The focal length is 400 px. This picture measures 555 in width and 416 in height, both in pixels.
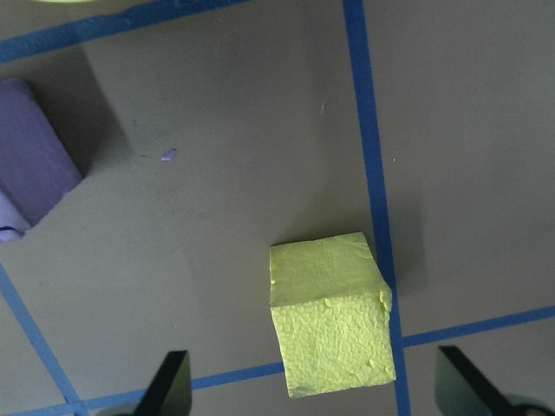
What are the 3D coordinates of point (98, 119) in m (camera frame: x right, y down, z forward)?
(-0.099, -0.048, 0.218)

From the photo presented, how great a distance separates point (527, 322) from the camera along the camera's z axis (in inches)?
11.28

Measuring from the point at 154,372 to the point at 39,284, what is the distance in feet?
0.327

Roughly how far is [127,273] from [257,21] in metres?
0.170

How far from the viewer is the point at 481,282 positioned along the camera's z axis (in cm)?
27.0

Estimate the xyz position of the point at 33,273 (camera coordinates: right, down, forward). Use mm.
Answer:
(-157, 42, 253)

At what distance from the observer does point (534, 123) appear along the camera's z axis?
0.756 feet

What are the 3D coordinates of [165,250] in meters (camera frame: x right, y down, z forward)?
(-0.072, 0.027, 0.251)

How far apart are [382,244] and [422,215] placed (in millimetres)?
31

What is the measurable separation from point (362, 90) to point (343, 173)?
0.157ft

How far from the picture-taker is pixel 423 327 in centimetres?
28.3

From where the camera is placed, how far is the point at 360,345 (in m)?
0.208

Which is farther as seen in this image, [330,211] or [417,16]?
[330,211]

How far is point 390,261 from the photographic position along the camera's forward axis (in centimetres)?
26.1

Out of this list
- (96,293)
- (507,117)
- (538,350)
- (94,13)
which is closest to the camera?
(94,13)

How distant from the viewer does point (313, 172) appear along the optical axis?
0.236m

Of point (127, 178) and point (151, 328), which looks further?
point (151, 328)

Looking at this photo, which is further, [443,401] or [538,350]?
[538,350]

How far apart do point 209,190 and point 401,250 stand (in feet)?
0.418

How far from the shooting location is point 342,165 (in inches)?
9.23

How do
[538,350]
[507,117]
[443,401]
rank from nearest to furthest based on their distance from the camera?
1. [443,401]
2. [507,117]
3. [538,350]

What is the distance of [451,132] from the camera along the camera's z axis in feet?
0.755

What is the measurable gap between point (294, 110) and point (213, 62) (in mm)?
49
